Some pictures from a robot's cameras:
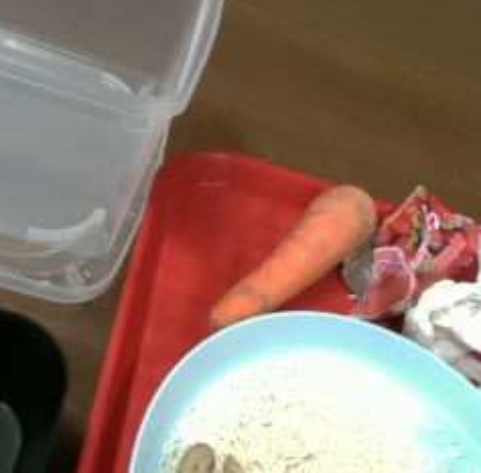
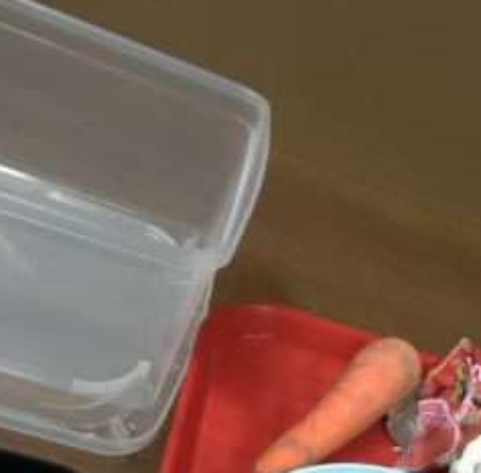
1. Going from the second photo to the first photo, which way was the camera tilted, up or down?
down
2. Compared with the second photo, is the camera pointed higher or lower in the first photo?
lower
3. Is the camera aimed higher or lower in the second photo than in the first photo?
higher
